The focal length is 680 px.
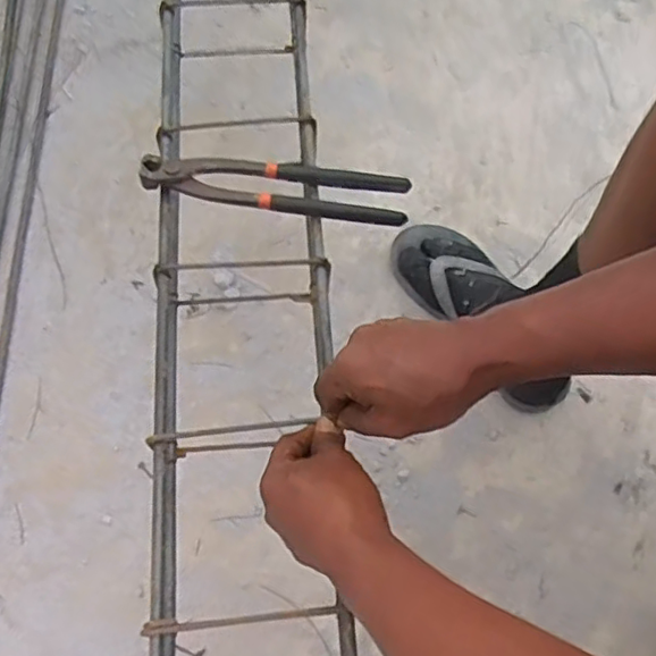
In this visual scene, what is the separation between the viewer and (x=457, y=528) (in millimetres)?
707

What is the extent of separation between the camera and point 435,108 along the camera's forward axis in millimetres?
937

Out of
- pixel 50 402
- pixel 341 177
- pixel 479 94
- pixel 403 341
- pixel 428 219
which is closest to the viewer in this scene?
pixel 403 341

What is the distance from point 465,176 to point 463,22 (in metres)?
0.282

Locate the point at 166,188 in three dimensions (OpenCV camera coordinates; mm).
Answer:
(-137, -118, 579)

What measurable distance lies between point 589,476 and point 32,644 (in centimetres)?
58.3

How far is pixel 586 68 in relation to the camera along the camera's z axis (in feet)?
3.167

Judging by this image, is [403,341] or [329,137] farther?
[329,137]

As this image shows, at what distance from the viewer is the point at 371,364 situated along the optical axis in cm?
40.3

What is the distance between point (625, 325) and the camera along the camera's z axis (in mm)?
343

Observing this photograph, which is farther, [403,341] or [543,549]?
[543,549]

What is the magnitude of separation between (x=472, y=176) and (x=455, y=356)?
0.560m

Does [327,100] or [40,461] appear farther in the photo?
[327,100]

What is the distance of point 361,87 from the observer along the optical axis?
93.4 centimetres

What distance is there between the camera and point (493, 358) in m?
0.372

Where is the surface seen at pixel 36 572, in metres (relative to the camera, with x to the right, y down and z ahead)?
(-0.287, 0.241, 0.673)

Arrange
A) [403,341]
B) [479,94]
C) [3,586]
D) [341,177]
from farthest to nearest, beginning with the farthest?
[479,94] → [3,586] → [341,177] → [403,341]

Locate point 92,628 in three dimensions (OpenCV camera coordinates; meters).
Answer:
(-0.226, 0.288, 0.653)

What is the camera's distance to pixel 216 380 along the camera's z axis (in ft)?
2.459

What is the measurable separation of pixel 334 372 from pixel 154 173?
0.261 meters

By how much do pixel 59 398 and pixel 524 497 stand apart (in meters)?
0.509

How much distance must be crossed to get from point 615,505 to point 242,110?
66.5cm

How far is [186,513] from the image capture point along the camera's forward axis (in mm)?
698
